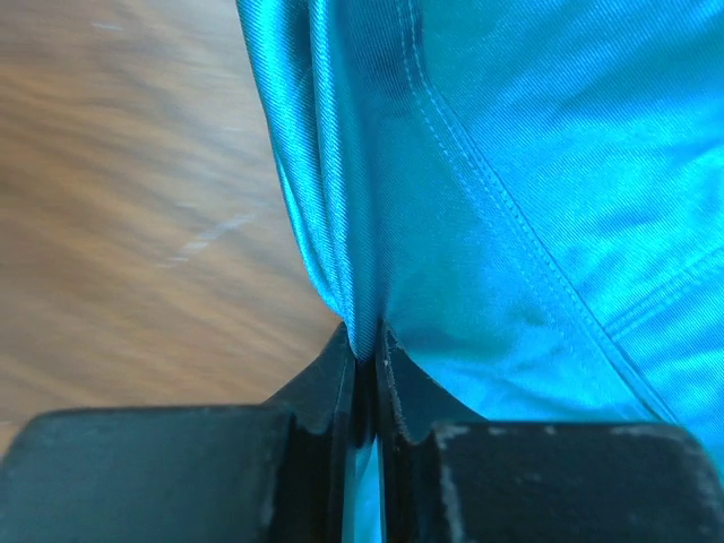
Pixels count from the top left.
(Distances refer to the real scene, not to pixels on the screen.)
Input: The spot at (498, 223) and the spot at (182, 347): distance?
Output: About 12.2cm.
Input: From where this photo was taken, how far away is the spot at (697, 343)?
Output: 13.6cm or so.
Input: What's the range from the camera to the spot at (479, 291)?
Output: The spot at (479, 291) sits about 13.8cm away.
